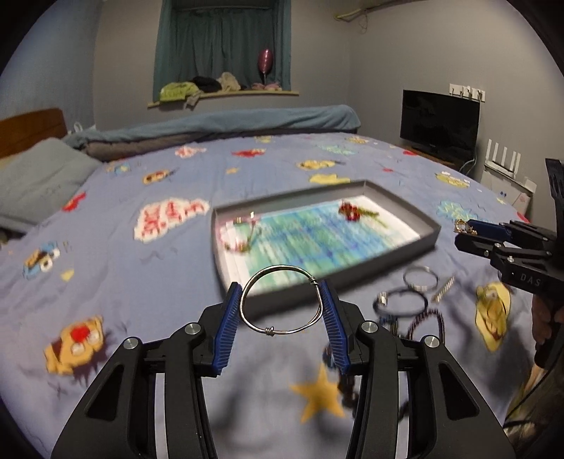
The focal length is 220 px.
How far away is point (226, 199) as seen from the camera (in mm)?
422

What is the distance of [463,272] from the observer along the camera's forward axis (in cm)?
21.2

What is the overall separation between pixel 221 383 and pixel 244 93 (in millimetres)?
2395

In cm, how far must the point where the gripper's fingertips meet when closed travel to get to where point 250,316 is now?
8.1

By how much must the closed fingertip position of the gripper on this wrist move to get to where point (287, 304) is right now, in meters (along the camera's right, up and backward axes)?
(0.005, -0.034, -0.070)

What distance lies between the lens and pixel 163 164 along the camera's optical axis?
27.02 inches

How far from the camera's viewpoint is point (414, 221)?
302mm

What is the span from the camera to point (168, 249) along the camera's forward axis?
282mm

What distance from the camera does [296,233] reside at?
31.4 centimetres

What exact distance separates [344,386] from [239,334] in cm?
10.2

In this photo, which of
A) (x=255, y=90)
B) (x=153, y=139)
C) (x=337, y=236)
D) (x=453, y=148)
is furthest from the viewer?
(x=255, y=90)

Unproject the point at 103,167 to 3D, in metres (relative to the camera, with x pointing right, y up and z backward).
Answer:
(-0.831, 0.305, -0.717)

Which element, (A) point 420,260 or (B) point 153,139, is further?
(B) point 153,139

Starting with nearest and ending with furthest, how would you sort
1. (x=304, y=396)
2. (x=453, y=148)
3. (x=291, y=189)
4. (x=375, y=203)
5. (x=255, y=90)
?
(x=304, y=396)
(x=375, y=203)
(x=291, y=189)
(x=453, y=148)
(x=255, y=90)

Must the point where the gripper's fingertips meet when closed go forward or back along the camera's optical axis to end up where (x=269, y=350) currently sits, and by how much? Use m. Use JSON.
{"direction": "forward", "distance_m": 0.035}

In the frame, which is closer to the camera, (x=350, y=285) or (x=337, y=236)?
(x=350, y=285)

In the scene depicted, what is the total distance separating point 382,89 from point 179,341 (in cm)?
243.7

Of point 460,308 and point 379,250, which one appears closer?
point 460,308

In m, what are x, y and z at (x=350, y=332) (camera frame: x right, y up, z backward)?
(0.025, -0.037, -0.072)

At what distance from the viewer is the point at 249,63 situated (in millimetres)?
2163

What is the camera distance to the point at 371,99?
1.882 meters

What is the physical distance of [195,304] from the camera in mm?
207

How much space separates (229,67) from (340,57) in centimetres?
138.0

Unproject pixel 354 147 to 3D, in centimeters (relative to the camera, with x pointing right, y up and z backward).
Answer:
(30.7, 36.1, -83.1)

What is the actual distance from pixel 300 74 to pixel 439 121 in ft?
5.140

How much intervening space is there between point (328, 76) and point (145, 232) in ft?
8.577

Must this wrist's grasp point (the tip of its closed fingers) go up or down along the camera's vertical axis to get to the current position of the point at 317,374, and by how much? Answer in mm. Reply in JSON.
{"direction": "down", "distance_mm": 77}
